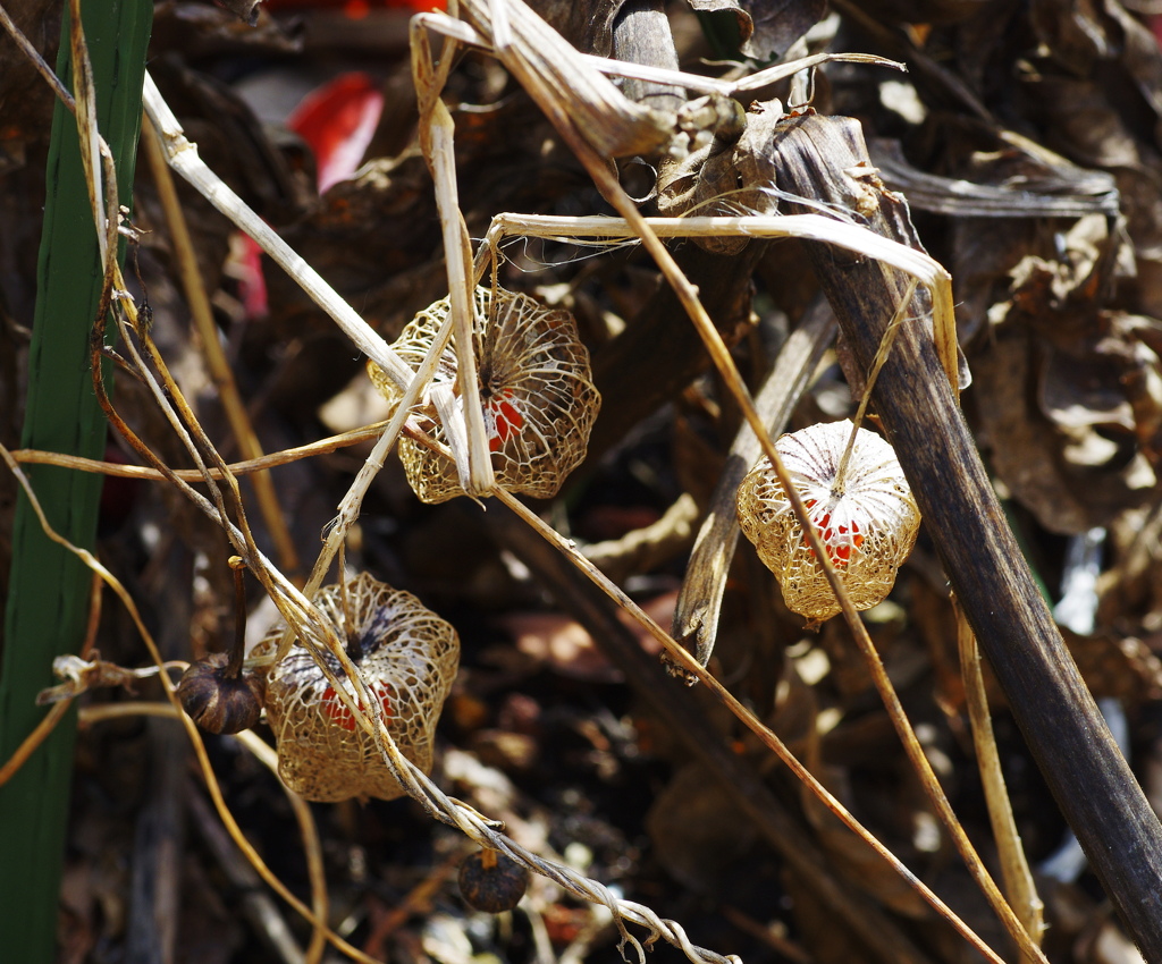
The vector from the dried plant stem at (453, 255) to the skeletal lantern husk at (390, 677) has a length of 3.4 inches.
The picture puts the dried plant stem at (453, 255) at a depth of 8.5 inches.
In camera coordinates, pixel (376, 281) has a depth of 13.5 inches.
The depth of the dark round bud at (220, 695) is 9.8 inches.
